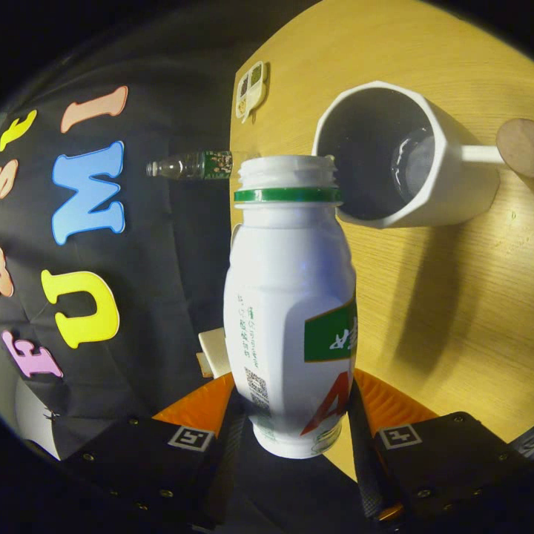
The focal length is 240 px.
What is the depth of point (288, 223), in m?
0.07
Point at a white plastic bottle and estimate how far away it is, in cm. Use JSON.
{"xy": [291, 320], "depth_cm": 7.5}
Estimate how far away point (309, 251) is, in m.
0.08
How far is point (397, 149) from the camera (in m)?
0.15
